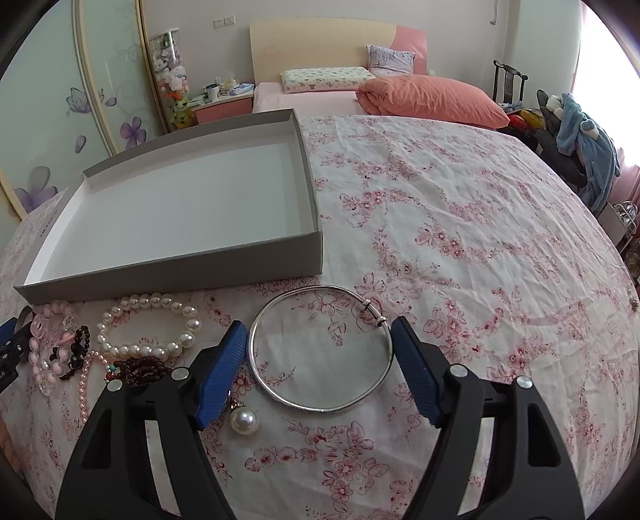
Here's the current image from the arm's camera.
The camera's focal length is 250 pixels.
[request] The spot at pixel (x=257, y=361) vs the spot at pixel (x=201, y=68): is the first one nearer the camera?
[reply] Yep.
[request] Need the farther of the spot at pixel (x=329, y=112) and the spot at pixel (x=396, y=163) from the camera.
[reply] The spot at pixel (x=329, y=112).
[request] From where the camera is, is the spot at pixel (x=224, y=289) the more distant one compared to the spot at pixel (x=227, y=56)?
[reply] Nope.
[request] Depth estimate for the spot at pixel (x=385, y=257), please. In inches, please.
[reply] Approximately 6.0 inches.
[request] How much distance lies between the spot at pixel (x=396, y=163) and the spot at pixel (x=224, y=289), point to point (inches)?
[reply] Approximately 7.6 inches.
